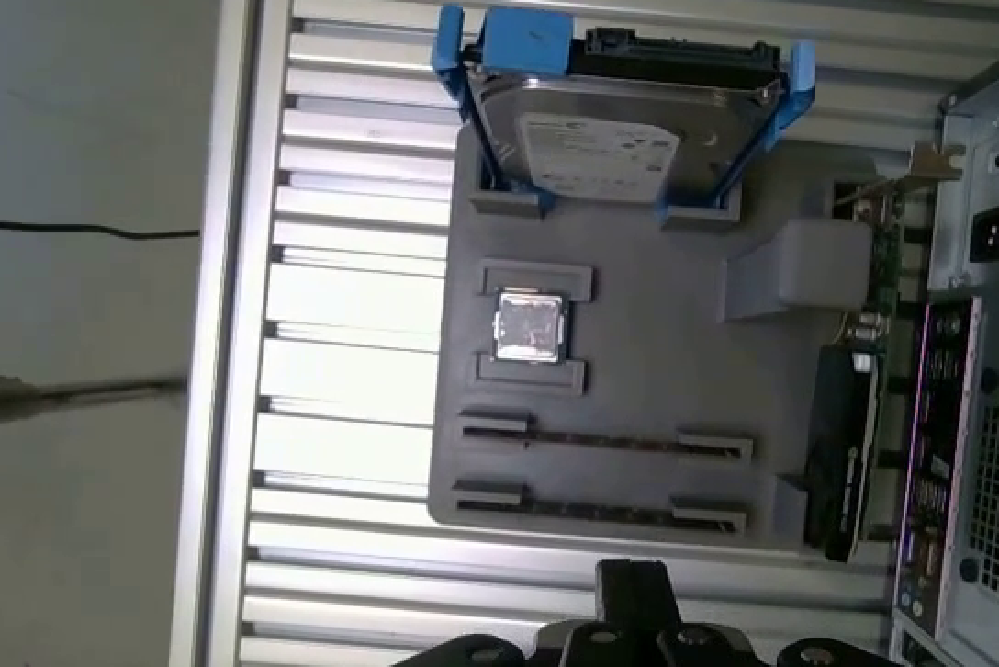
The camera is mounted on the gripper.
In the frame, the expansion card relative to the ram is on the right.
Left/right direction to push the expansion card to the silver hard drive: left.
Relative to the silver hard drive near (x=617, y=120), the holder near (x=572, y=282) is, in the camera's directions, 1.7 centimetres to the left, 4.4 centimetres down and 11.2 centimetres forward.
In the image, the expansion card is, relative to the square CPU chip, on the right.
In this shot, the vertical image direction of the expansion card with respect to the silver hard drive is down.
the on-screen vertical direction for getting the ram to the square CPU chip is up
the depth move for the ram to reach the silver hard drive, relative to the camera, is closer
